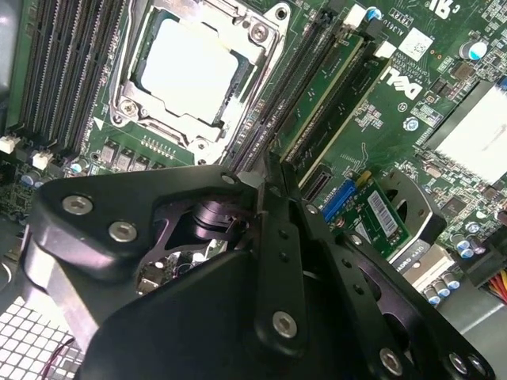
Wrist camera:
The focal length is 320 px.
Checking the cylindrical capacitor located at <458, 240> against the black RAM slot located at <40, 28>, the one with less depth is the black RAM slot.
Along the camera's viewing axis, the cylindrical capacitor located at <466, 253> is 208 millimeters out.
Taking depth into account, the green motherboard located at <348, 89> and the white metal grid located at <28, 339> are 227 millimeters apart.
